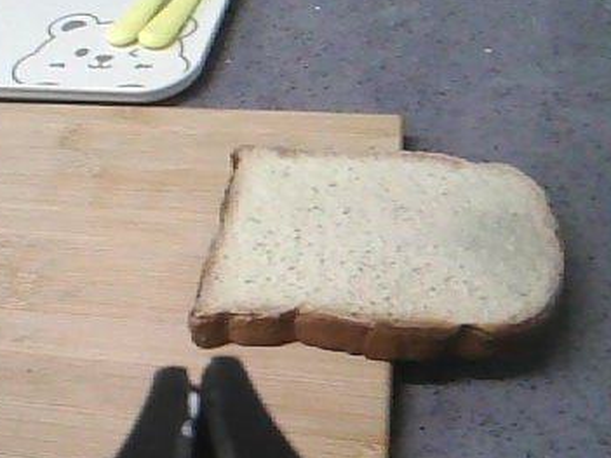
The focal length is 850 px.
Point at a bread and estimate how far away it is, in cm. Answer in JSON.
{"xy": [402, 255], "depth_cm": 33.7}
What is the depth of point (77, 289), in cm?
36.7
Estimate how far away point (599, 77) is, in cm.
47.2
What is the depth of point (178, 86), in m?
0.496
